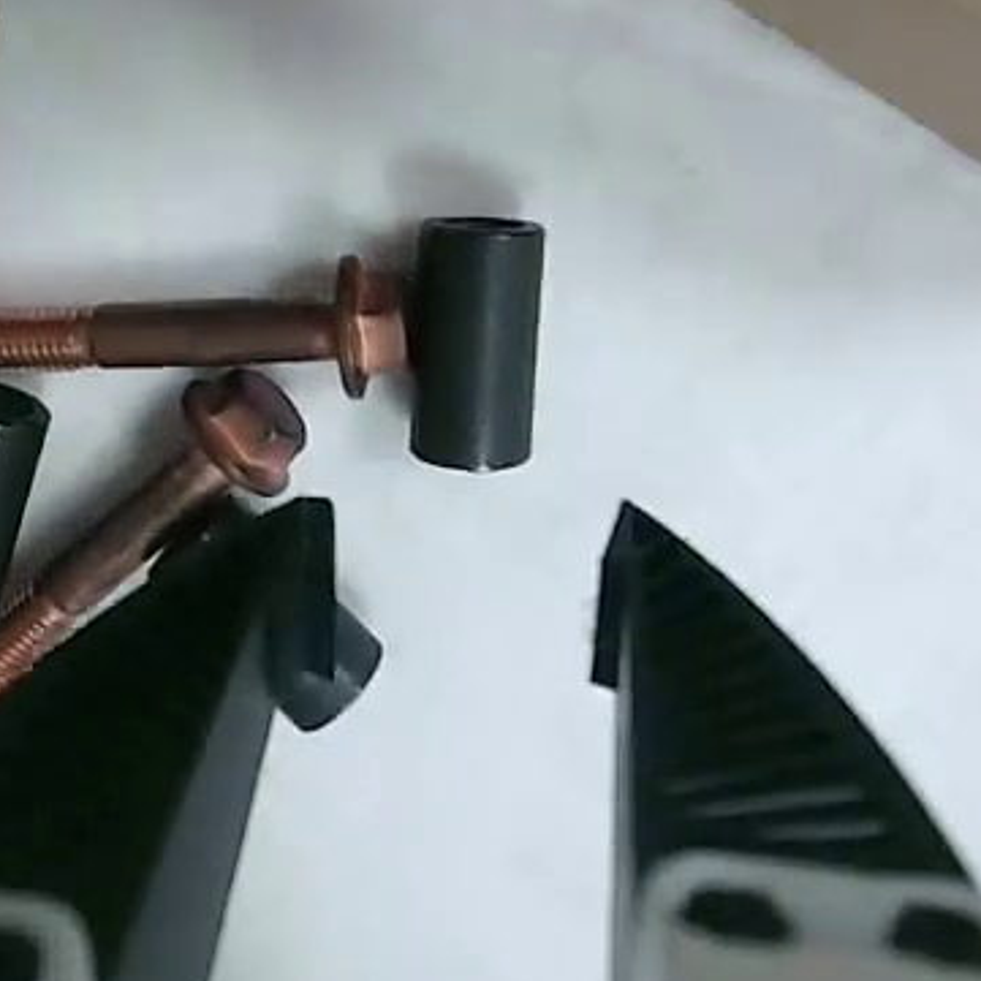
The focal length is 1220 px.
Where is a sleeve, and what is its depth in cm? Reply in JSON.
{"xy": [479, 341], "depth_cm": 16.9}
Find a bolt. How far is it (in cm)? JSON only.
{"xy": [148, 335], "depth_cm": 17.4}
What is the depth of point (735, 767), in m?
0.094
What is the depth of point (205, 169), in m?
0.181
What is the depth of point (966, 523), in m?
0.199
